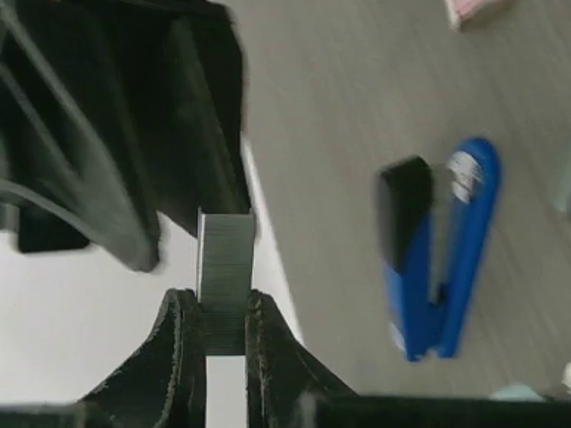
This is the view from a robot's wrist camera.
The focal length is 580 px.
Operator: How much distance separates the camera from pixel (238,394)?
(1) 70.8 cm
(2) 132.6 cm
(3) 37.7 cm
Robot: 1
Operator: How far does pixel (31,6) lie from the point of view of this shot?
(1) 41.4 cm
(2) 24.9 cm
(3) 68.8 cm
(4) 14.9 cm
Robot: 4
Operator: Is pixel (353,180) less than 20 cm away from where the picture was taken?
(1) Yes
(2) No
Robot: 2
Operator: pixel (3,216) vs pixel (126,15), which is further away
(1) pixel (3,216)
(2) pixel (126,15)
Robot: 1
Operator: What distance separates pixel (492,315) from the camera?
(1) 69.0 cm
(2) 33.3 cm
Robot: 2
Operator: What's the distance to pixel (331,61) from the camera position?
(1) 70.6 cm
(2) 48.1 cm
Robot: 2
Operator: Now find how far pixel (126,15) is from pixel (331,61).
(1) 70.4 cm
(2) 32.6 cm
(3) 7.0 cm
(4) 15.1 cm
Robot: 2
